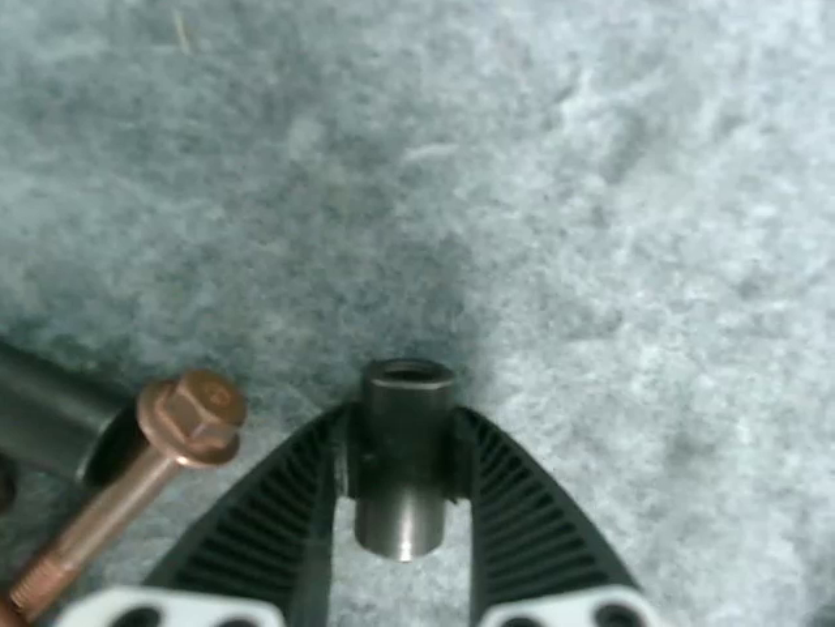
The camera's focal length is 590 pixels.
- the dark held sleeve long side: 1.5 inches
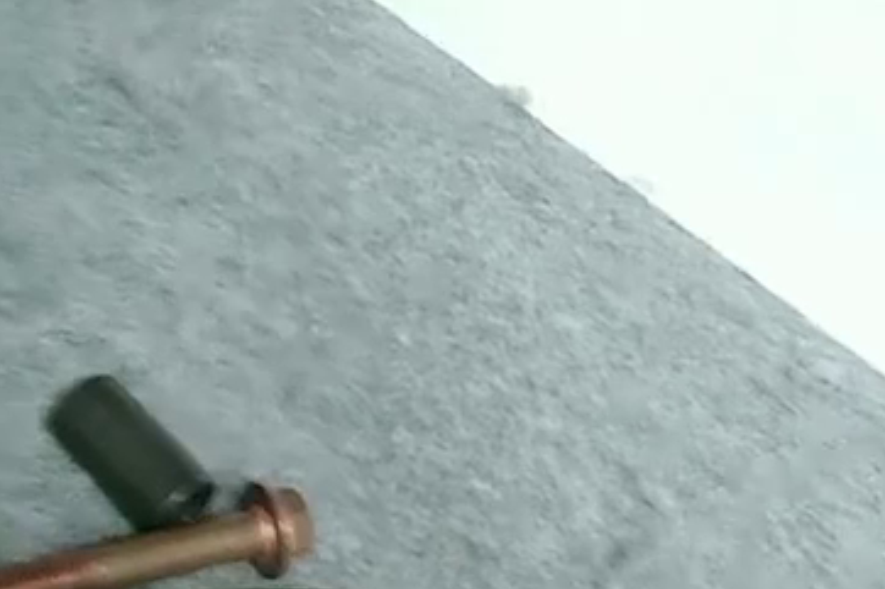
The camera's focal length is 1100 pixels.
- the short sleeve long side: 1.5 inches
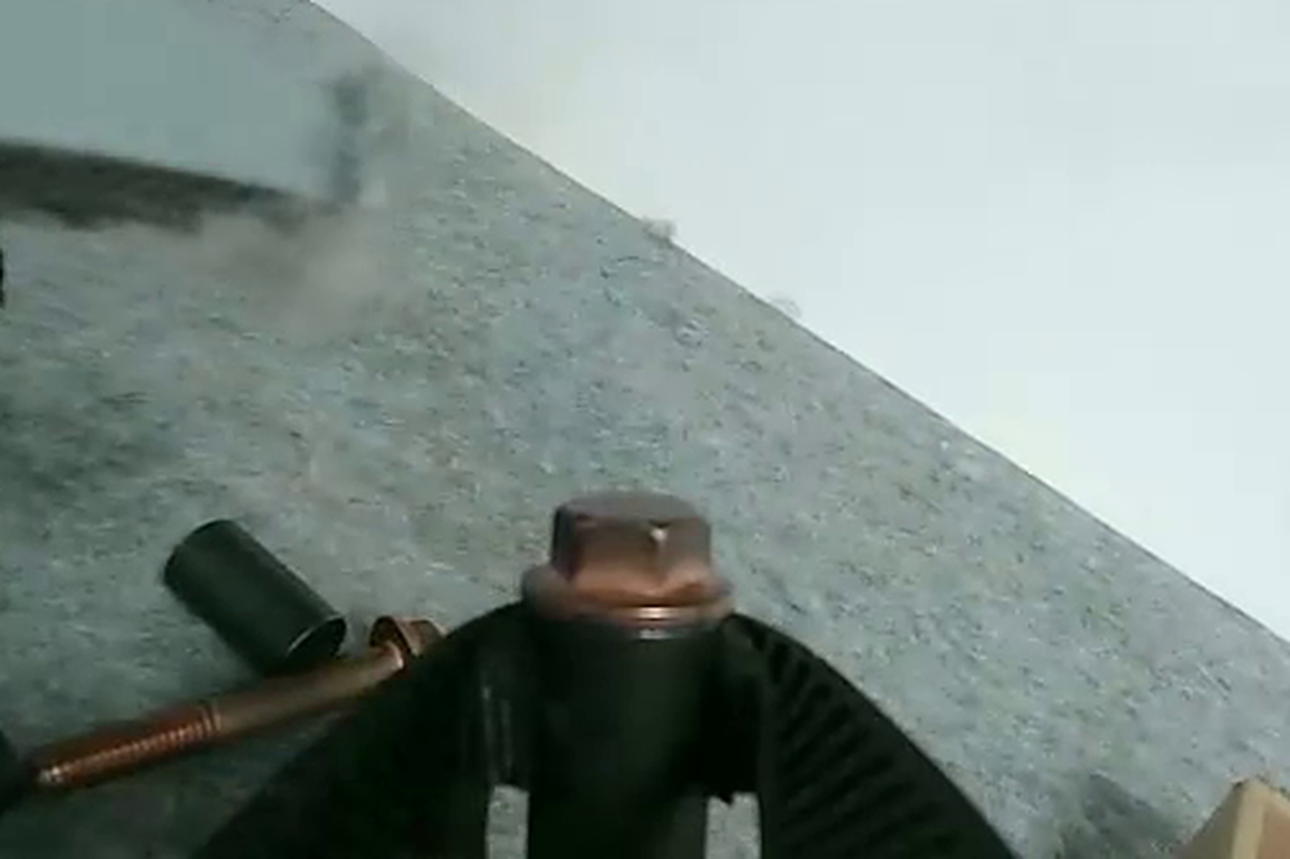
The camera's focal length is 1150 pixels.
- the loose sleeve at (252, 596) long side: 1.5 inches
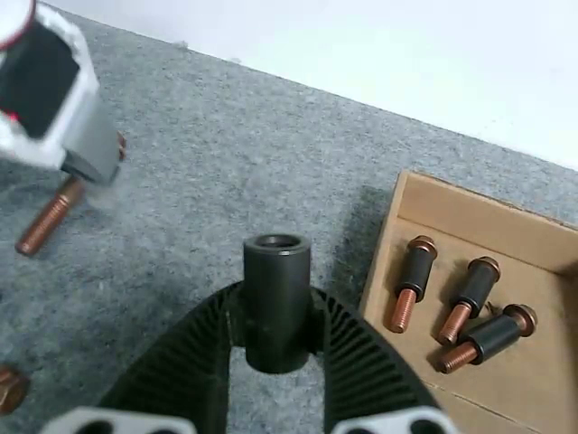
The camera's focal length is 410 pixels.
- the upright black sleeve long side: 1.6 inches
